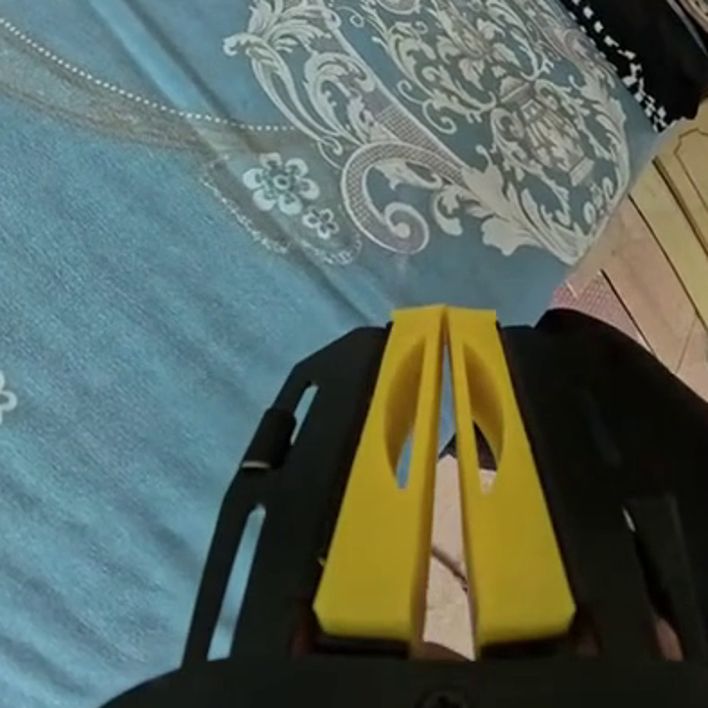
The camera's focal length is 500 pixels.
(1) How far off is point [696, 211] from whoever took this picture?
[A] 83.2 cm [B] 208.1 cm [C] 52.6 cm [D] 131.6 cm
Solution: [B]
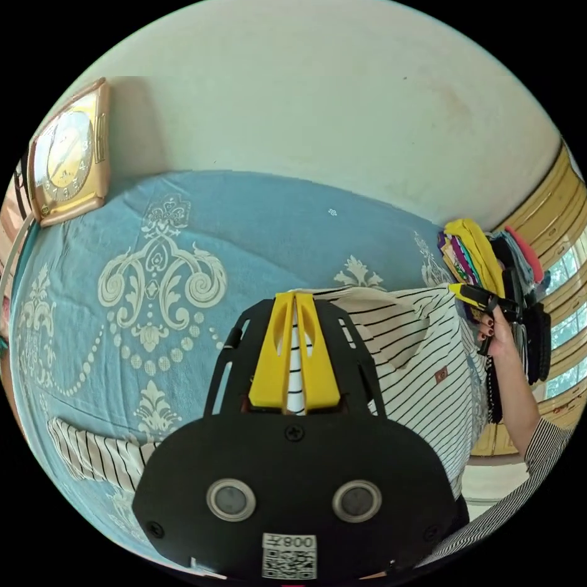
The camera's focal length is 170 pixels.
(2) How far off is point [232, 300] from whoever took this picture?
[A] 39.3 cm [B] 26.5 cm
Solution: [A]
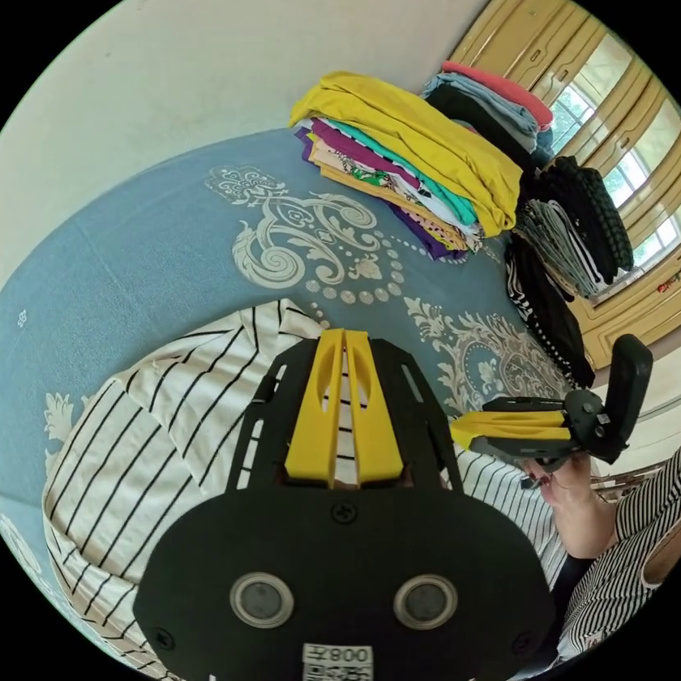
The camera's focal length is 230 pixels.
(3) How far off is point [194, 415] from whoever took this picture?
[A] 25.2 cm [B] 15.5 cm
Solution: [A]
